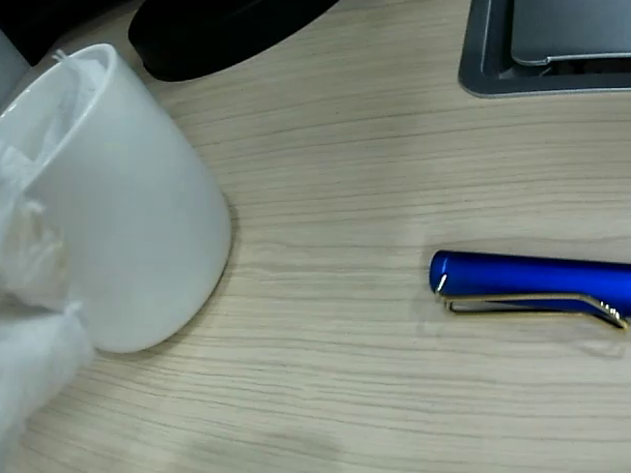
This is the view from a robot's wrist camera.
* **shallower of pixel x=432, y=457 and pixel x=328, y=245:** Pixel x=432, y=457.
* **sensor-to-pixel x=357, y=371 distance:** 6 inches.
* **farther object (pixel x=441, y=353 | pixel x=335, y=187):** Pixel x=335, y=187.
